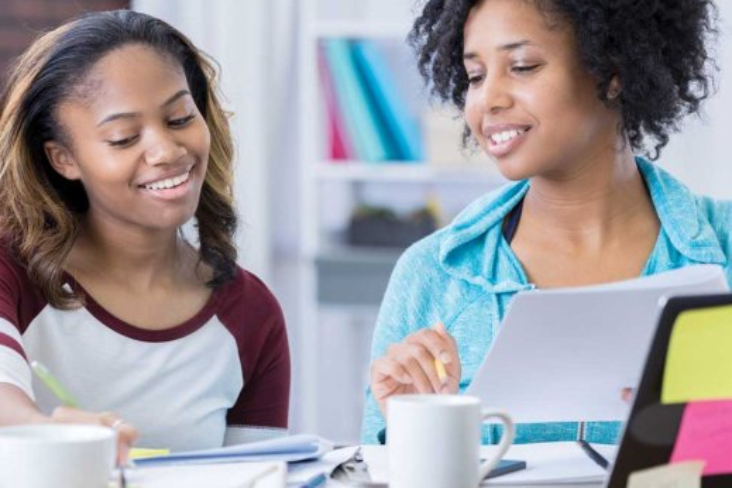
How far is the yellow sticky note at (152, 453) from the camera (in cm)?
302.6
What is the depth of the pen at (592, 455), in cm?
310.9
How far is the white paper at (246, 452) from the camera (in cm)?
302.7
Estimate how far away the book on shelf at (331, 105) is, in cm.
520.1
